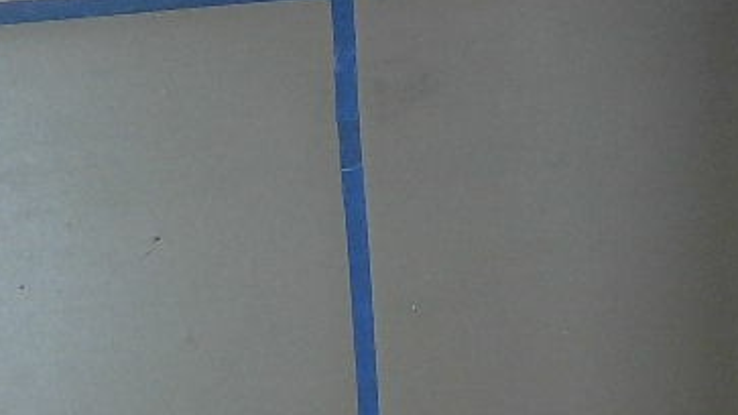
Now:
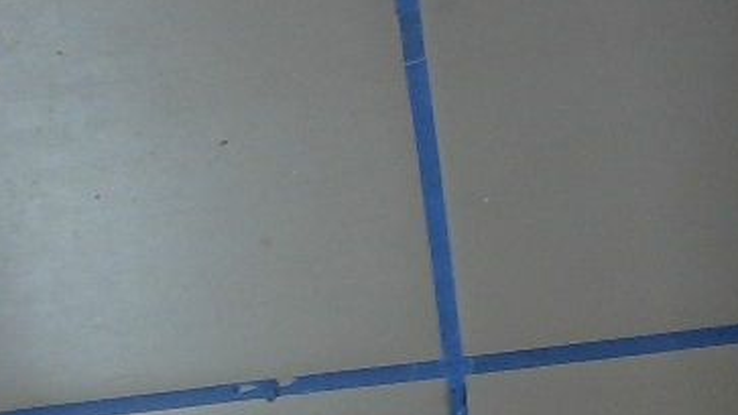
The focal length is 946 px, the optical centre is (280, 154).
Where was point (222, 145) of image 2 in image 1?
[155, 241]
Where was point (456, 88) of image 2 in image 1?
[390, 197]
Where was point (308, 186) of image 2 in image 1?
[238, 286]
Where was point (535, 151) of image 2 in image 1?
[463, 263]
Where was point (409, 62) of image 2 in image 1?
[346, 169]
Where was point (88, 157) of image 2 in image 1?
[15, 246]
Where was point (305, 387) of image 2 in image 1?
out of view
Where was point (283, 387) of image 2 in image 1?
out of view
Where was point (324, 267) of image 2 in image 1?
[249, 369]
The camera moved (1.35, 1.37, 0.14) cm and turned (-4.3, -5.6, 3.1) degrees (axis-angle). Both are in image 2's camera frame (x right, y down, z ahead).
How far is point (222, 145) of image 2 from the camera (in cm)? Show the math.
In image 1: (155, 241)
Lens distortion: small
Corrected for the turn = (155, 241) rotated by (4.3, 5.6, -3.1) degrees = (251, 173)
Shift in x = 251 - 222 = 29 px
Pixels from centre = 251 - 280 = -29 px
Depth = (focal length * move right - pixels from centre * move ahead) / shift = (946 * 1.35 - (-29) * 0.14) / 29 = (1277.1 - (-4.06)) / 29 = 1281.16 / 29 = 44.2 cm
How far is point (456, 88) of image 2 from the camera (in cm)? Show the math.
In image 1: (390, 197)
Lens distortion: small
Corrected for the turn = (390, 197) rotated by (4.3, 5.6, -3.1) degrees = (485, 117)
Shift in x = 485 - 456 = 29 px
Pixels from centre = 485 - 280 = 205 px
Depth = (focal length * move right - pixels from centre * move ahead) / shift = (946 * 1.35 - 205 * 0.14) / 29 = (1277.1 - 28.7) / 29 = 1248.4 / 29 = 43.0 cm
